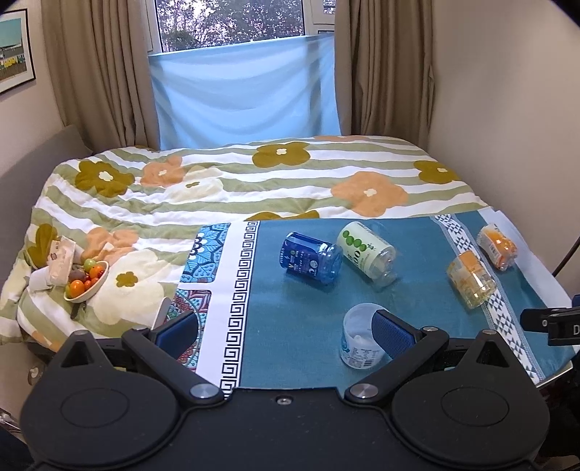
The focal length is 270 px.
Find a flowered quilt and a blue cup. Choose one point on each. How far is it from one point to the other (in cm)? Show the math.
Flowered quilt: at (236, 188), depth: about 103.9 cm
Blue cup: at (312, 257), depth: about 40.8 cm
Gap in the image plane: about 34.7 cm
Depth gap = 103.9 - 40.8 = 63.1 cm
Distance = sqrt(gap in the image plane^2 + depth gap^2) = sqrt(34.7^2 + 63.1^2) = 72.0 cm
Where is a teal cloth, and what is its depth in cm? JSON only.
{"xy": [290, 319], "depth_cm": 39.6}
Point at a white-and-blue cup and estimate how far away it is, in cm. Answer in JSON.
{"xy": [359, 337], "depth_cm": 29.2}
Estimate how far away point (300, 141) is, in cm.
128.8
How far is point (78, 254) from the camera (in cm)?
77.7
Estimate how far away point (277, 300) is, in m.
0.423
